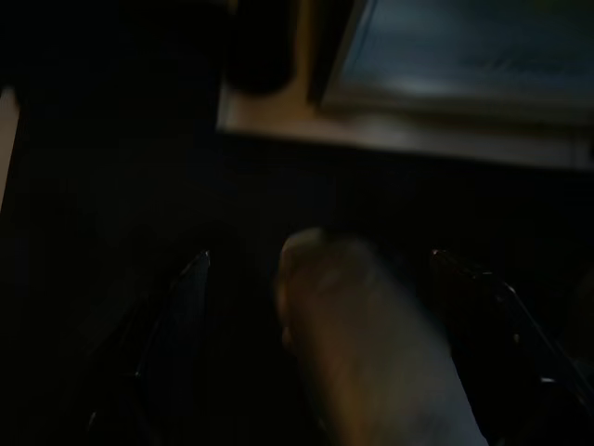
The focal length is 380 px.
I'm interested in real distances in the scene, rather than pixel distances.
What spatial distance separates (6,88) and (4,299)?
0.982 ft

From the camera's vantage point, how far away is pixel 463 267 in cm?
9.3

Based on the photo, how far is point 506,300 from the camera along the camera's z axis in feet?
0.257

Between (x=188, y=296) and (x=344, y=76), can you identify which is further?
(x=344, y=76)

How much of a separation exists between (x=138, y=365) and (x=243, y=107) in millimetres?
541

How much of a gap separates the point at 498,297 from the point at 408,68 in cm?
48.2

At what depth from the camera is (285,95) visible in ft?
1.888

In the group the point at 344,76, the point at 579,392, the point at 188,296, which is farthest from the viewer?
the point at 344,76

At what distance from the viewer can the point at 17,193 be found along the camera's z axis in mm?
518

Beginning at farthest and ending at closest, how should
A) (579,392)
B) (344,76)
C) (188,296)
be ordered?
(344,76)
(188,296)
(579,392)

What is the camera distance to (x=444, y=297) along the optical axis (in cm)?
10.2

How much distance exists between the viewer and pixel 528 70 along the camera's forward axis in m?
0.491

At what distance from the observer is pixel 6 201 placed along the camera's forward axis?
1.689ft

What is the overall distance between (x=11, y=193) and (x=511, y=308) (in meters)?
0.628

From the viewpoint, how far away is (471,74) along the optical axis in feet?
1.642

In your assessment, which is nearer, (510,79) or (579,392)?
(579,392)

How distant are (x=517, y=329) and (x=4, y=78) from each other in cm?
70.1

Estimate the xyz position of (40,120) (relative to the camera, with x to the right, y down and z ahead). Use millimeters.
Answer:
(-374, -142, 538)

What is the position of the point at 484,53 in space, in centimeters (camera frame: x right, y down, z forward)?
(23.7, -21.2, 47.8)

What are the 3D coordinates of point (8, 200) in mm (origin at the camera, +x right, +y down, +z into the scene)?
(-402, -26, 515)

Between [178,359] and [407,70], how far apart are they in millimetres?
504

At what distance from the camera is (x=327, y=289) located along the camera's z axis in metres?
0.165
